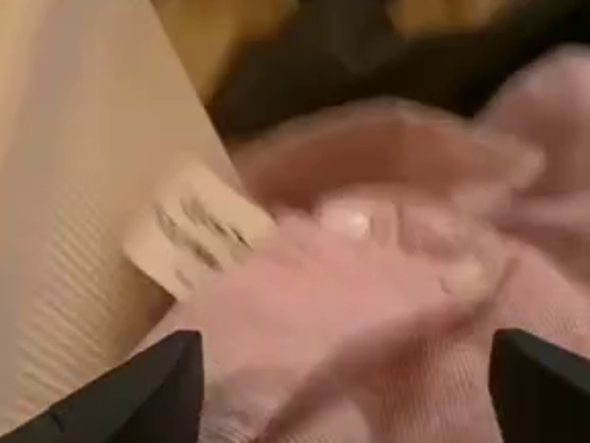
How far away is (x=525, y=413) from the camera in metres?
0.09

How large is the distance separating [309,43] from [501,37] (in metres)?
0.10

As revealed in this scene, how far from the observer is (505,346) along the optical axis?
0.10m

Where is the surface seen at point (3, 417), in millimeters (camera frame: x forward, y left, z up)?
(129, 59, -39)

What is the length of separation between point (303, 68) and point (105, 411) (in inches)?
12.92

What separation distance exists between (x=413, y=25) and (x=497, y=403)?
1.274ft

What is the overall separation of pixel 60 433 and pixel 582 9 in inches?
14.41

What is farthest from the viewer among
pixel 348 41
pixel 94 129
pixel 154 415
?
pixel 348 41

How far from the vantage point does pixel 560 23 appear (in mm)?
358

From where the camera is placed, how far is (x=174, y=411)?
8.0 centimetres

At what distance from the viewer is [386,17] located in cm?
38.5

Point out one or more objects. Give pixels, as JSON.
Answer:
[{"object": "shirt", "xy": [337, 319]}]

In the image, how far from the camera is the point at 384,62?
1.178ft

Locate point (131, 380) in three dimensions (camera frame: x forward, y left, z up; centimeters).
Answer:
(8.3, 2.1, -2.0)

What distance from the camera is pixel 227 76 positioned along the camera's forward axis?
1.445 ft

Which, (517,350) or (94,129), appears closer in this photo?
(517,350)

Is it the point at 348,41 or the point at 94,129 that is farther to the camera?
the point at 348,41

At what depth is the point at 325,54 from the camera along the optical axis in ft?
1.23
